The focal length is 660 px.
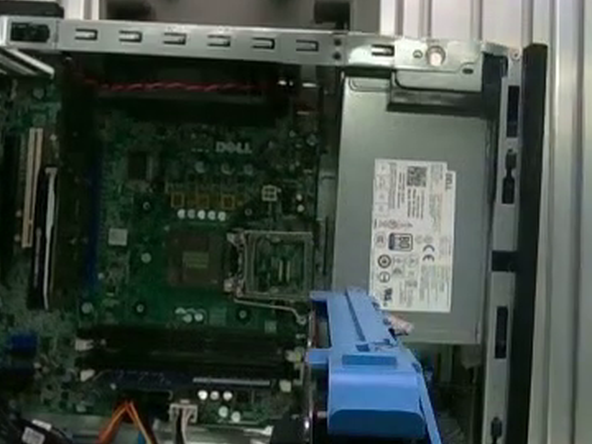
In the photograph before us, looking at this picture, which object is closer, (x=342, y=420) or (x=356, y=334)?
(x=342, y=420)

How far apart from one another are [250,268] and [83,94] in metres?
0.17

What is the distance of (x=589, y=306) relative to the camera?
19.51 inches

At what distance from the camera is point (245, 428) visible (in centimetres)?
48.1

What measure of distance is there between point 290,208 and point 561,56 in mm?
241

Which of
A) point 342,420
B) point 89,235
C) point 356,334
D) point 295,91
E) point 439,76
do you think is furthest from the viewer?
point 89,235

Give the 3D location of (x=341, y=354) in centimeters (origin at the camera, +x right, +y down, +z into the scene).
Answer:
(1.1, 3.0, 15.2)

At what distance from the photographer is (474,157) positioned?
0.34m

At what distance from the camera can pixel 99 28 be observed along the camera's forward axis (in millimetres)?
323

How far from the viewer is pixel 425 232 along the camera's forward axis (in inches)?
13.23

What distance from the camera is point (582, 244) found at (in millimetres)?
495

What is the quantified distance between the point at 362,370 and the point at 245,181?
1.150 ft

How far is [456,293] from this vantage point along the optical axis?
336mm

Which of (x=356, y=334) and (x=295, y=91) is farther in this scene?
(x=295, y=91)

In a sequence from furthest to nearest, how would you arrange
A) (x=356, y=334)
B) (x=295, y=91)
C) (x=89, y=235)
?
(x=89, y=235) → (x=295, y=91) → (x=356, y=334)

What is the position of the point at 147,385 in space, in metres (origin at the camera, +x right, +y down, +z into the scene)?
(-0.104, 0.115, 0.468)

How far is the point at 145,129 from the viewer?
480mm

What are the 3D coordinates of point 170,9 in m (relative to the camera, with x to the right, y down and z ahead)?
(-0.094, -0.160, 0.487)

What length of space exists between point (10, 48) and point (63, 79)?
0.280 feet

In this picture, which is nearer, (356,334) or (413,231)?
(356,334)

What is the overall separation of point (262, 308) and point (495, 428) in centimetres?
20.0

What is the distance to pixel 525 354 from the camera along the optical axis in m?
0.32

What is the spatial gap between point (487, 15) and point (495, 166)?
0.712 ft
